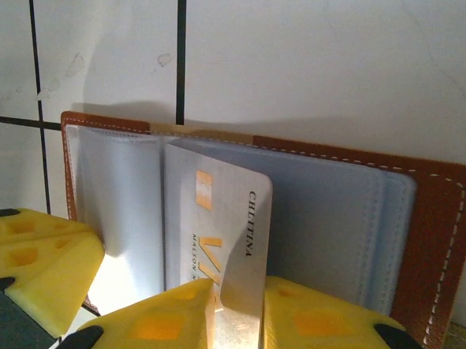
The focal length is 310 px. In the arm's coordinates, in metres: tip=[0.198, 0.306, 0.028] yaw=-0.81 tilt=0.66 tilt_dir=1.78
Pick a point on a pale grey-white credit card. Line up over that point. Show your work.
Pale grey-white credit card: pixel (217, 201)
Going straight down, the gripper lands at: (235, 293)
Offset right in the image ≈ -0.007 m
Offset up in the image ≈ 0.027 m
Image right, in the arm's axes = (cos(yaw), sin(yaw)) = (cos(-0.81), sin(-0.81)) = (0.689, -0.724)
Image up, in the arm's axes = (-sin(yaw), cos(yaw)) = (0.724, 0.689)
Move = offset right * image right + offset up * image up = -0.007 * (0.689, -0.724) + 0.027 * (0.724, 0.689) = (0.015, 0.024) m
Goal = tip + move = (0.198, 0.306) + (0.015, 0.024) = (0.213, 0.330) m
Distance to move = sqrt(0.015^2 + 0.024^2) = 0.028 m
Lined up to begin with (within 0.02 m)? 0.028 >= 0.02, so no
